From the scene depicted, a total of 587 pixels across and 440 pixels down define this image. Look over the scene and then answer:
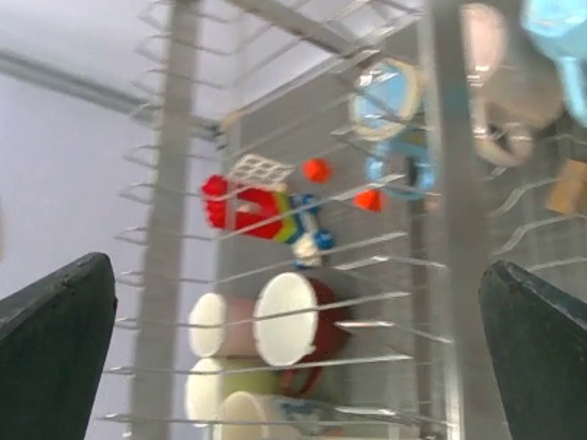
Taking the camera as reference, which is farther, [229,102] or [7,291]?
[229,102]

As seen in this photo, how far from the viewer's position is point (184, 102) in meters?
0.476

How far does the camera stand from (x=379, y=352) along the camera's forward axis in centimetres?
74.0

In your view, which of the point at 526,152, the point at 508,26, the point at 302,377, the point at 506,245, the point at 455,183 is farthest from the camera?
the point at 302,377

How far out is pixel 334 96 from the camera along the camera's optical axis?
0.903m

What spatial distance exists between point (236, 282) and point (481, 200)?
0.766m

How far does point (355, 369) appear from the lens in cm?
76.3

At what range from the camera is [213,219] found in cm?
77.5

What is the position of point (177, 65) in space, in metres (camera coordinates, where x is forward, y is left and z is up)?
(0.479, 0.089, 0.119)

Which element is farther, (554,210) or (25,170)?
(25,170)

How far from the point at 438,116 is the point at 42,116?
0.871m

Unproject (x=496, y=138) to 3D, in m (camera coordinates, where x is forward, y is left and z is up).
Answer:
(0.578, -0.190, 0.077)

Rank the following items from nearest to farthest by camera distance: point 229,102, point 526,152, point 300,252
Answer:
point 526,152
point 300,252
point 229,102

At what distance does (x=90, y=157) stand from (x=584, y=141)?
75.0cm

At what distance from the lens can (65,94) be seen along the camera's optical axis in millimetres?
1016

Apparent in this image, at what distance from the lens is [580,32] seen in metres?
0.450

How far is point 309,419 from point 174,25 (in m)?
0.449

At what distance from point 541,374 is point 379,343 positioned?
0.646 meters

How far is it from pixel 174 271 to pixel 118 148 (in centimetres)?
67.6

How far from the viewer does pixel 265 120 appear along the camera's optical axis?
103.0cm

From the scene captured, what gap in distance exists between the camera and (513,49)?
0.499 meters

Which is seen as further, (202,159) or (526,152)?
(202,159)

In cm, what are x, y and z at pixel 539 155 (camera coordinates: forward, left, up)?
(62.6, -25.0, 6.5)
